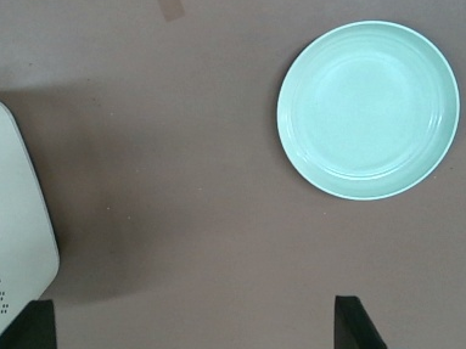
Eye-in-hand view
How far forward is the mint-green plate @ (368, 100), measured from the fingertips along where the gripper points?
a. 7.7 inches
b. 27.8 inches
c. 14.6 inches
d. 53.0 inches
c. 14.6 inches
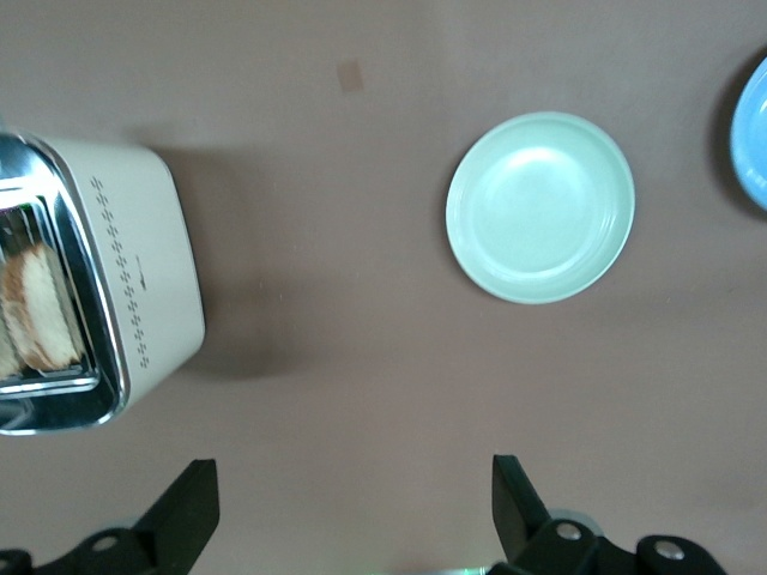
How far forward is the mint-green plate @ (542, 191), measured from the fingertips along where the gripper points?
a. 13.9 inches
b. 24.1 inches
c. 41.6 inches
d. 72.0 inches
a. 13.9 inches
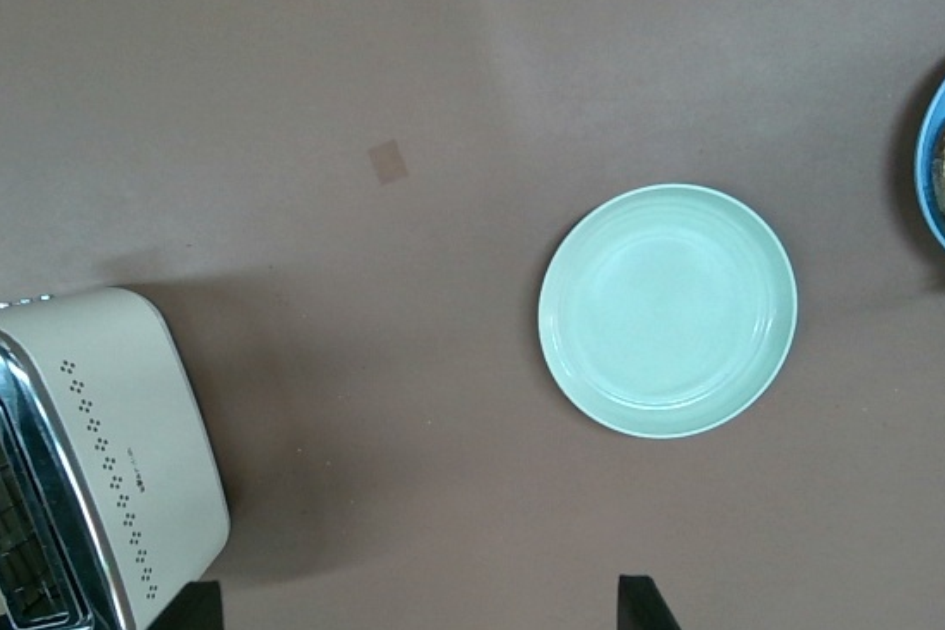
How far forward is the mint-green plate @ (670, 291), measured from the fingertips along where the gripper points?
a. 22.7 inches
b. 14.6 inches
b. 14.6 inches
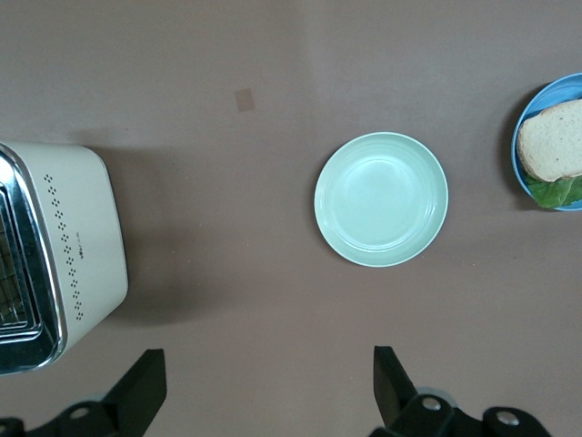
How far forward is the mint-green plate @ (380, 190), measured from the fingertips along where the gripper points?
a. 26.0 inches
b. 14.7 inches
b. 14.7 inches
